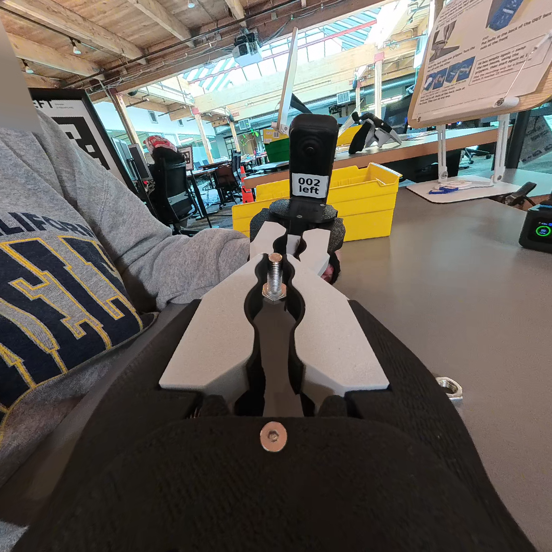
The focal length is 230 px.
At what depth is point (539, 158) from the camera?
3.047 m

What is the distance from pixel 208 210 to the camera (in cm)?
482.0

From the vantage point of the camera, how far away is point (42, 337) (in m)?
0.207

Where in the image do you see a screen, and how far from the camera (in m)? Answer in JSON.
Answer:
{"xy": [536, 230], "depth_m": 0.281}

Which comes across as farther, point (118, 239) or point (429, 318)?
point (118, 239)

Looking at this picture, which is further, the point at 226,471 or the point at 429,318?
the point at 429,318

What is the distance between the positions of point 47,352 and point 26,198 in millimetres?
166

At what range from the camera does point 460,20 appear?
483mm

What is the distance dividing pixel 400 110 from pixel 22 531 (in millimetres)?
2751

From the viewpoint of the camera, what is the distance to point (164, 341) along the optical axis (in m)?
0.078

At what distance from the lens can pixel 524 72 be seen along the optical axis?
391 mm

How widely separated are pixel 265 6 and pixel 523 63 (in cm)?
643.8

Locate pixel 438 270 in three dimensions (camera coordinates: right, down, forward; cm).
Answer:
(20.8, -0.6, 29.6)

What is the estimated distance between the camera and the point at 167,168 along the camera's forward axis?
7.781 ft

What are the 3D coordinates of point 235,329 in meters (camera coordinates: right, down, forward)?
(-0.014, 0.019, 0.082)

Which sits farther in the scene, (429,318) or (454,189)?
(454,189)

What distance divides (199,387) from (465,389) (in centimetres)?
19.3

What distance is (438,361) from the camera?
0.189 m

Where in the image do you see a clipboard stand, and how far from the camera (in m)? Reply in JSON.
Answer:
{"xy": [477, 59], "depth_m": 0.461}

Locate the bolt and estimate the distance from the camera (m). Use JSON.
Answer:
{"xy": [274, 276], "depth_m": 0.139}
